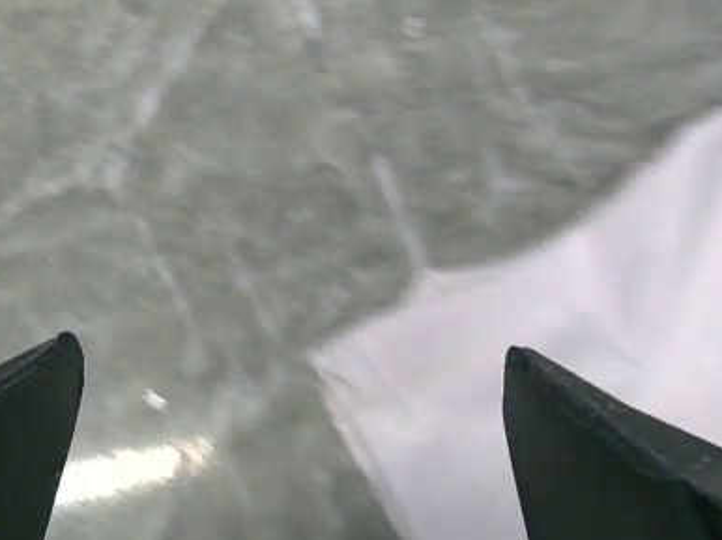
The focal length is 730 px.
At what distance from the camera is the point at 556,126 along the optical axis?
42.3 cm

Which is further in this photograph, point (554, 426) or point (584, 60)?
point (584, 60)

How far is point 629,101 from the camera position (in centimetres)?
43.6

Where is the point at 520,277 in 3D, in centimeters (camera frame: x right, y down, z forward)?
(8.4, 0.4, 39.1)

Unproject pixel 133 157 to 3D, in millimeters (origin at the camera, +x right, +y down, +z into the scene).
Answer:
(-119, -58, 375)

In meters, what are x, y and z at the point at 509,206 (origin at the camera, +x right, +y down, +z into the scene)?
(0.080, -0.035, 0.403)

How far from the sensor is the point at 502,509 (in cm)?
35.6

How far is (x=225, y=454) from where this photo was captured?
341 mm

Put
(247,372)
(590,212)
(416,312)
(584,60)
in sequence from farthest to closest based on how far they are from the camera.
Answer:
(584,60)
(590,212)
(416,312)
(247,372)

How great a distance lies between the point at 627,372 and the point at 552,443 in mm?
281

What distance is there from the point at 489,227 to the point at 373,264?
2.66 inches

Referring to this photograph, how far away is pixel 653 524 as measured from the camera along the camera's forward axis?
8.3 cm

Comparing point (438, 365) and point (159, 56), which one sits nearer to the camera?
point (438, 365)

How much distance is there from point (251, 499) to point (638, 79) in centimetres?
32.5

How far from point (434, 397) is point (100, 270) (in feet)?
0.582

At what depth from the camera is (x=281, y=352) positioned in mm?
360

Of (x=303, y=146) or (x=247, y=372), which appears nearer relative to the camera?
(x=247, y=372)

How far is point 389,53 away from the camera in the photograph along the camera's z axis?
0.419 m

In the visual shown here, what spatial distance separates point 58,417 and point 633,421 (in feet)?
0.325

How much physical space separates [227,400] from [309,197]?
0.374 feet

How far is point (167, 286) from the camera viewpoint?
1.179 feet

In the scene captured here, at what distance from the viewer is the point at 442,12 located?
433mm

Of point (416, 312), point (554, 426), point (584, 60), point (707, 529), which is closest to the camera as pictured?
point (707, 529)
